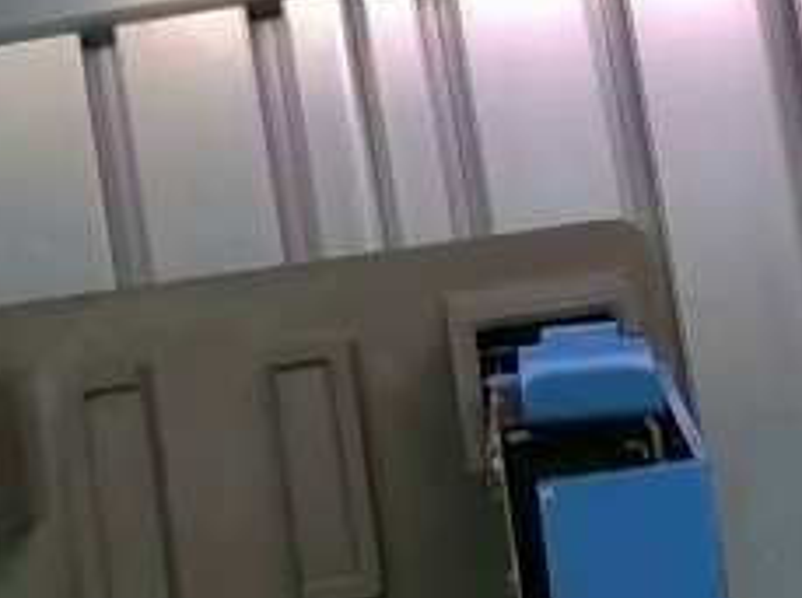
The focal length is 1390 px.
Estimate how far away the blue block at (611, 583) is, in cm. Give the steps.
True size ≈ 2.0 cm
Edge pixels: (552, 591), (719, 569)
Size in the image = sqrt((719 - 552)^2 + (591 - 569)^2) = 168 px
Distance = focal length * true size / size in the image = 1390 * 2.0 / 168 = 16.5 cm
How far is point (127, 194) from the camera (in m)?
0.323
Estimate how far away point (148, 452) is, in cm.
30.7
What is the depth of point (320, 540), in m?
0.305
